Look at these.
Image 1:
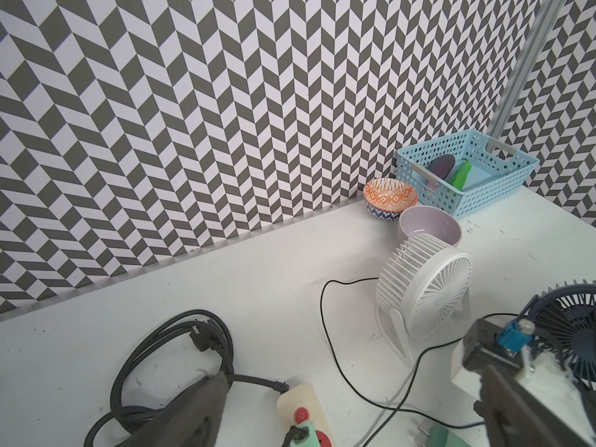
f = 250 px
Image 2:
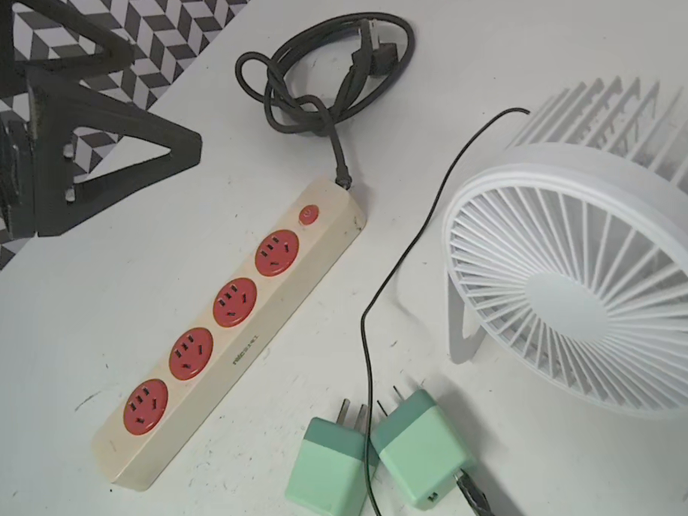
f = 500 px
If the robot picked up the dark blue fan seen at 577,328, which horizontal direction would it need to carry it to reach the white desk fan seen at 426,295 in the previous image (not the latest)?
left
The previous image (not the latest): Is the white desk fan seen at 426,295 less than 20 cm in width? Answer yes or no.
Yes.
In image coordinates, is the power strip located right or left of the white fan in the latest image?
left
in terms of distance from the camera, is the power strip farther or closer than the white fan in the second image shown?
farther
